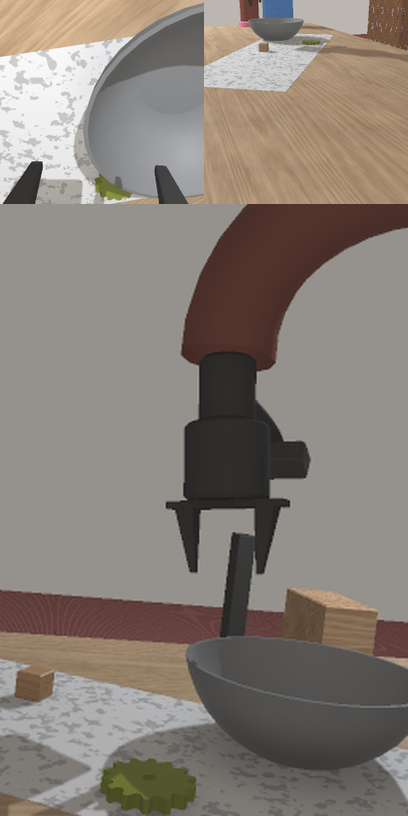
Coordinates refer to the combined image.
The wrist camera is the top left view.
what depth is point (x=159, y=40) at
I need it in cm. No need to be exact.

20 centimetres or so.

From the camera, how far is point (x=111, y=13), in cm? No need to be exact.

Depth: 20 centimetres.

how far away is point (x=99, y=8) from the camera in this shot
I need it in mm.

Somewhere near 192 millimetres.

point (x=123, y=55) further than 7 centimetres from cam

Yes

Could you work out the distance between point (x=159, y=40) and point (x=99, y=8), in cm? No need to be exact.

The distance is about 5 centimetres.

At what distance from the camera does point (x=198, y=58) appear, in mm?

About 220 millimetres.

